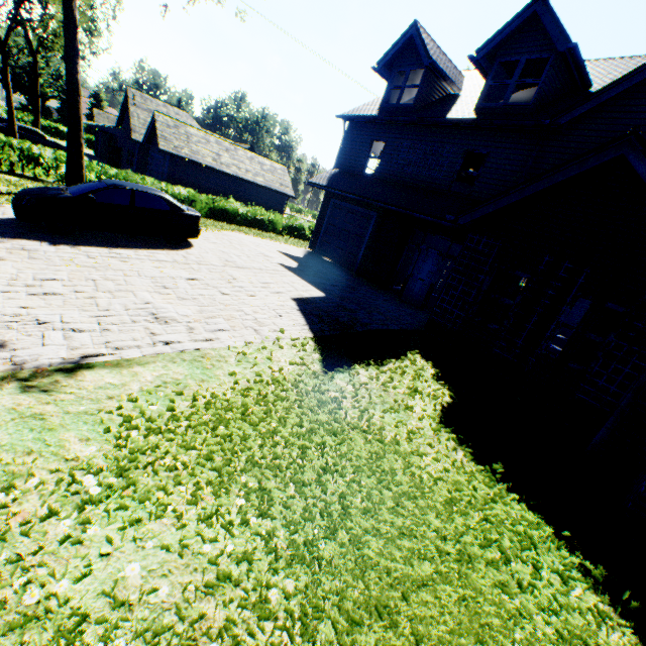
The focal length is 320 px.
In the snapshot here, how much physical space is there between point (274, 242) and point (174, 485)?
14542 millimetres

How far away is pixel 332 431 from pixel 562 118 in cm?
1124

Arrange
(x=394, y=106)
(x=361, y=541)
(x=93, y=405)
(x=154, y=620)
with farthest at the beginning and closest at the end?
1. (x=394, y=106)
2. (x=93, y=405)
3. (x=361, y=541)
4. (x=154, y=620)

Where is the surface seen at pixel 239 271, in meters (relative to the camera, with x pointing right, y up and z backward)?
(-2.64, 1.65, -10.23)

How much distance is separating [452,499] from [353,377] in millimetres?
2656

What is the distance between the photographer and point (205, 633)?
2359mm

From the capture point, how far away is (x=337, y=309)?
30.3 feet

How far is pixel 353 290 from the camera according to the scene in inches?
482

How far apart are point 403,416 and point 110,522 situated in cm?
434

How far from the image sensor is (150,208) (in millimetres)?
10242

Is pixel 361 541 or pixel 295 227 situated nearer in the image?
pixel 361 541

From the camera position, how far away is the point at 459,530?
3803 millimetres

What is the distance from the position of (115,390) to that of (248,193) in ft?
84.6

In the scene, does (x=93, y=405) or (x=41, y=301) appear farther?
(x=41, y=301)

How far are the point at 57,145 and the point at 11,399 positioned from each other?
113 feet

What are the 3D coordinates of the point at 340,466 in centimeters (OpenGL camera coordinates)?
(23, -187, -419)

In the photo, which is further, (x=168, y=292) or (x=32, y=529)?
(x=168, y=292)

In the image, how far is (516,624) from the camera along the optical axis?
9.90ft

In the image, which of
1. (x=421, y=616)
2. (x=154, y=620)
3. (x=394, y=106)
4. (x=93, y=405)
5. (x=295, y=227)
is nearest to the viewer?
(x=154, y=620)

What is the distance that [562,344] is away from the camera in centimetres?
1689

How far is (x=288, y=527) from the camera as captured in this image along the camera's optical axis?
10.6 ft

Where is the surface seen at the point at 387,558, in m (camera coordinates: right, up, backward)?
(0.64, -2.36, -3.23)

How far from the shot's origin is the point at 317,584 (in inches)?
112
